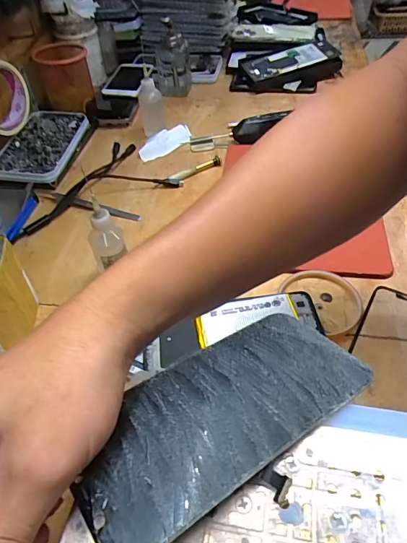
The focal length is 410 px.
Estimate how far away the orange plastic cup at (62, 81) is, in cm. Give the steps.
Edge pixels: (63, 42), (63, 111)
Real size: about 11.5 cm
Size in pixels = 111 - 42 = 69 px
Depth = focal length * real size / size in pixels = 410 * 11.5 / 69 = 68.3 cm
